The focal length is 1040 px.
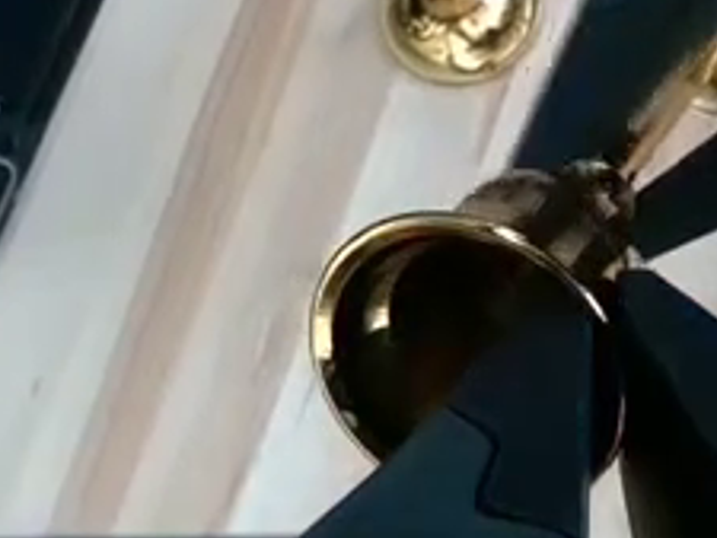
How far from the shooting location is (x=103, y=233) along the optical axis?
455 millimetres

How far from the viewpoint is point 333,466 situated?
412 millimetres

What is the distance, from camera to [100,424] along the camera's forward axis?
44.1cm

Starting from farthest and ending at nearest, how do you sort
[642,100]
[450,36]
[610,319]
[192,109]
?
[192,109] → [450,36] → [642,100] → [610,319]

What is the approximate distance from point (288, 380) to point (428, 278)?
31.7 centimetres

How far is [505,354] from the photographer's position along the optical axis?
0.084 meters

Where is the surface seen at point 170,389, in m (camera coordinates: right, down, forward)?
(-0.072, 0.047, 0.435)

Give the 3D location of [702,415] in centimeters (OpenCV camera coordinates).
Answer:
(2.4, 1.0, 7.3)

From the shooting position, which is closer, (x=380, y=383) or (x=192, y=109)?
(x=380, y=383)

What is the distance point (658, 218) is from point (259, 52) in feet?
1.104

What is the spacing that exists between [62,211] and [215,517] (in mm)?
144

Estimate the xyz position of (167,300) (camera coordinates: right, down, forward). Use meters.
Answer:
(-0.076, 0.012, 0.442)

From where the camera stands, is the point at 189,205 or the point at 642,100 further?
the point at 189,205

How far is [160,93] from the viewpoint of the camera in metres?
0.458

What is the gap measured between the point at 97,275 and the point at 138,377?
0.047m

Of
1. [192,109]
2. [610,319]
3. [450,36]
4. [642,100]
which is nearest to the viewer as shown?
[610,319]

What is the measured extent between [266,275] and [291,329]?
0.082 feet

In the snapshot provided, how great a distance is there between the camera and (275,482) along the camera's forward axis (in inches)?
16.41

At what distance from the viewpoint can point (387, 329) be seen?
4.30 inches

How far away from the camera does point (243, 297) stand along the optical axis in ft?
1.420

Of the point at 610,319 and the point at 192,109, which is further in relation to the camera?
the point at 192,109

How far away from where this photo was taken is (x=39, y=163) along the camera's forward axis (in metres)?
0.469
